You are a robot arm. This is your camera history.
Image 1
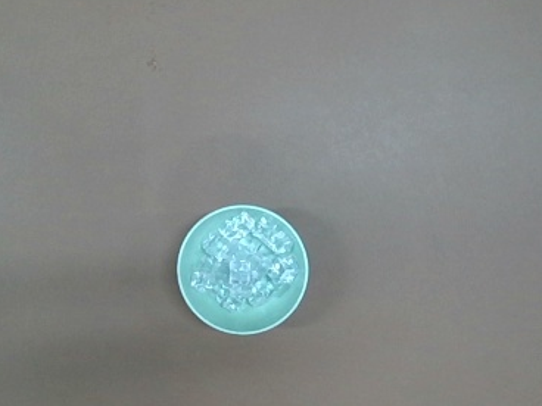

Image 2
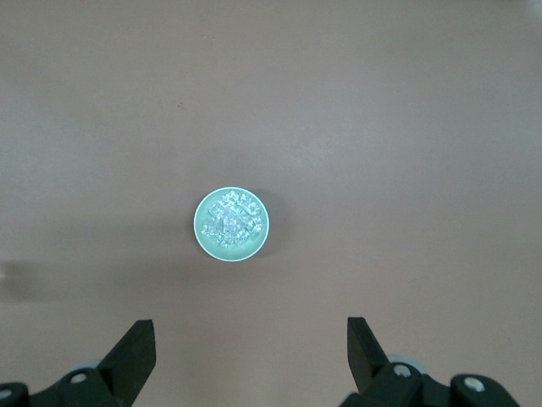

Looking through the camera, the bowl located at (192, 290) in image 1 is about 0.601 meters away.
